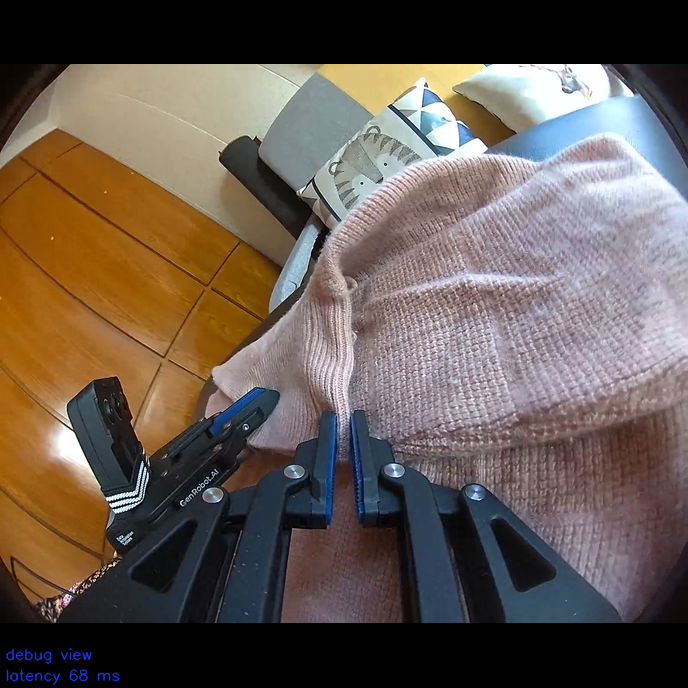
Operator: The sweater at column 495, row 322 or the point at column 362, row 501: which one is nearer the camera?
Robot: point at column 362, row 501
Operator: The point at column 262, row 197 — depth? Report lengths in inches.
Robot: 33.4
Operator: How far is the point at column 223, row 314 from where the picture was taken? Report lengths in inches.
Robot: 40.4
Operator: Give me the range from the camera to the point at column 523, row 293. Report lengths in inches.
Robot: 3.3
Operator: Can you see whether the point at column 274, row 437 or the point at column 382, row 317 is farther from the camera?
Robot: point at column 274, row 437
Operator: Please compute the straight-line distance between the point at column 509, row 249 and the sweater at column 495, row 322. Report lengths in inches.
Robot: 1.5
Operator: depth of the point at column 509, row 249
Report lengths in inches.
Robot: 3.7
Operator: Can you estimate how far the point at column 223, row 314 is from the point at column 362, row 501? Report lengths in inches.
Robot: 42.9
